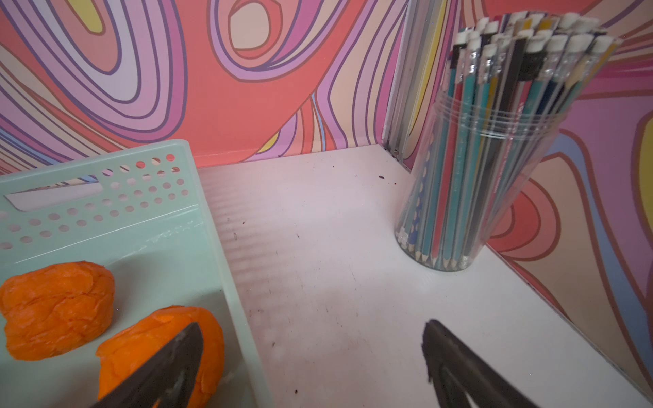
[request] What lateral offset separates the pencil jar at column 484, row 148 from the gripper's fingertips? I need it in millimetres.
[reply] Right 116 millimetres.
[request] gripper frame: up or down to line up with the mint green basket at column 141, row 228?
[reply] Down.
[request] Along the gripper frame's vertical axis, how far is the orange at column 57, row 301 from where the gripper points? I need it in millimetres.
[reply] Down 38 millimetres.
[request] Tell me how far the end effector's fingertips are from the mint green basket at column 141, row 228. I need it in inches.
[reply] Approximately 10.7 inches.
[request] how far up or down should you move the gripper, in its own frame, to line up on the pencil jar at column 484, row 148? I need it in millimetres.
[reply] Up 49 millimetres.
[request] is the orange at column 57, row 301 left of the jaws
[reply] Yep.
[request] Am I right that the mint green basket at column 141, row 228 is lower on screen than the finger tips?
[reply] Nope.
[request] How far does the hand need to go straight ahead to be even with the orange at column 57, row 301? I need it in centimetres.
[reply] Approximately 4.8 centimetres.
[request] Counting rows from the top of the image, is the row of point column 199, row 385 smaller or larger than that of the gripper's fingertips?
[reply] Larger.
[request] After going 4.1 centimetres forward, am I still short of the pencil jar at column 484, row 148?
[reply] Yep.
